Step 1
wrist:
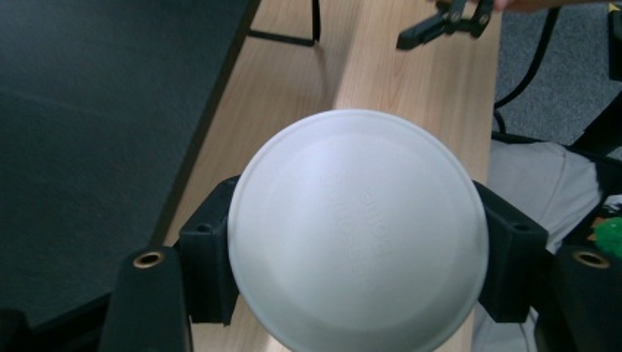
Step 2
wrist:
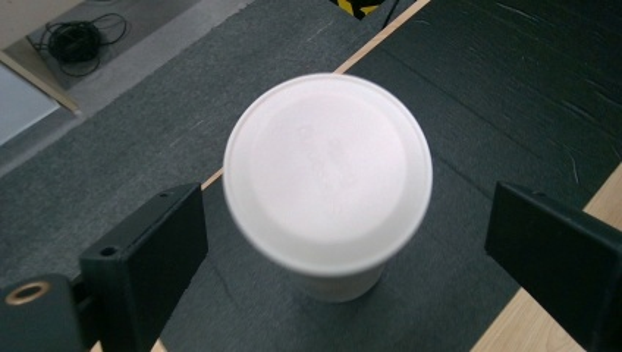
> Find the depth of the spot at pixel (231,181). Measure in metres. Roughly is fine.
About 0.09 metres.
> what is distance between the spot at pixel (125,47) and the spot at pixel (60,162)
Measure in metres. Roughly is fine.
About 0.63 metres.
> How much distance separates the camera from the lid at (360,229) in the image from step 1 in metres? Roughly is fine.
About 0.08 metres.
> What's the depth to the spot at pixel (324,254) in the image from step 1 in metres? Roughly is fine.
About 0.08 metres.
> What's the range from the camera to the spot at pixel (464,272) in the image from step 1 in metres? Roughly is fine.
About 0.07 metres.
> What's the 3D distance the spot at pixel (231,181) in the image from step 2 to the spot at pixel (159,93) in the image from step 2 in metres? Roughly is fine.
About 1.50 metres.
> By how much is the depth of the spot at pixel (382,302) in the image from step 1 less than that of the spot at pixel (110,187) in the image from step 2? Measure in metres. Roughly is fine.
1.15 metres.
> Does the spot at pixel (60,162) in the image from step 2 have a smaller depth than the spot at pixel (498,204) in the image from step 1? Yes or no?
No.
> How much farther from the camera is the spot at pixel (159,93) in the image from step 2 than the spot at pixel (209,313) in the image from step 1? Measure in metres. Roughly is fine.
1.31 metres.
